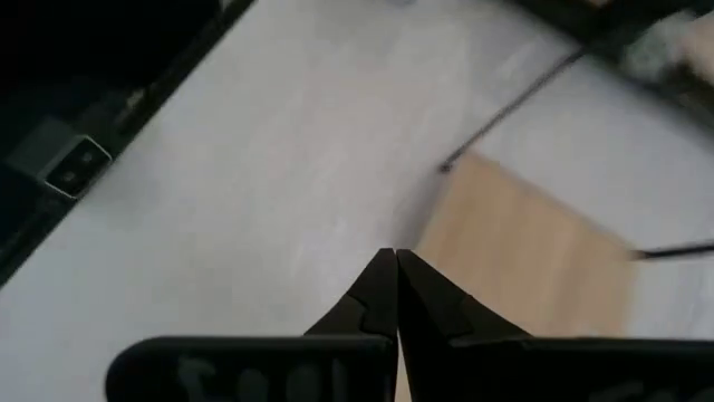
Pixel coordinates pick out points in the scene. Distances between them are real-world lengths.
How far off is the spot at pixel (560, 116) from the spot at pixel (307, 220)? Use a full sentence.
The actual distance between the spot at pixel (307, 220) and the spot at pixel (560, 116) is close to 0.320 m.
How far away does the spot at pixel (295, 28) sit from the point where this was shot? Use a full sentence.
Judging by eye, the spot at pixel (295, 28) is 0.373 m from the camera.
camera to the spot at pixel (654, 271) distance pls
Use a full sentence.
From the viewpoint of this photo, the spot at pixel (654, 271) is 0.392 m away.
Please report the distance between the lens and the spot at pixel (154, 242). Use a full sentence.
Looking through the camera, the spot at pixel (154, 242) is about 0.291 m away.
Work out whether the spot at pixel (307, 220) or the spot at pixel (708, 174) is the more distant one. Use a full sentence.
Seen from the camera, of the spot at pixel (307, 220) and the spot at pixel (708, 174) the further one is the spot at pixel (708, 174).
